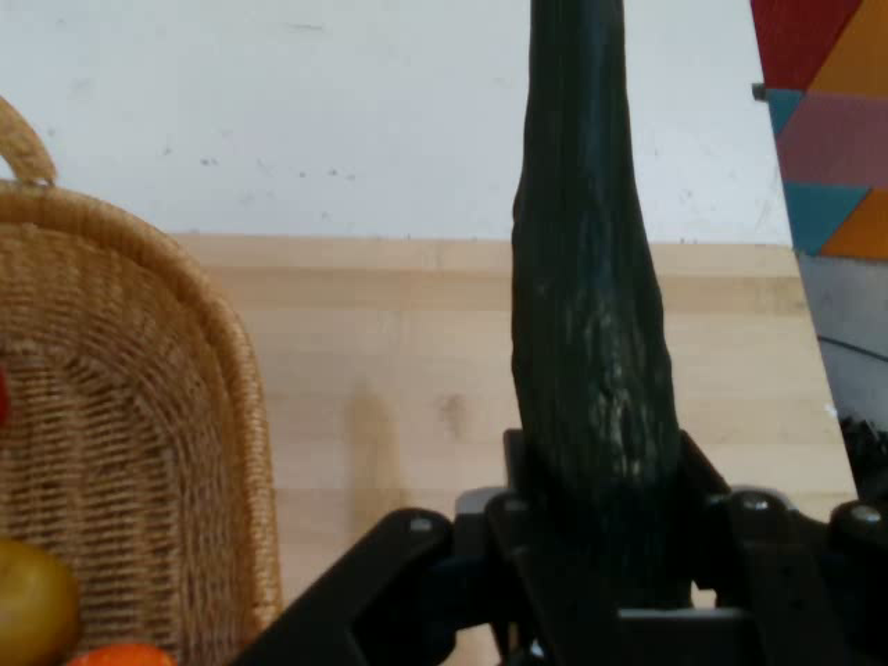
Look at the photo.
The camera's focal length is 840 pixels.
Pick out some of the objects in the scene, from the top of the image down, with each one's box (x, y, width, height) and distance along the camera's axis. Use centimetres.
brown wicker basket: [0, 97, 280, 569], 37.7 cm
yellow potato: [0, 538, 79, 128], 31.0 cm

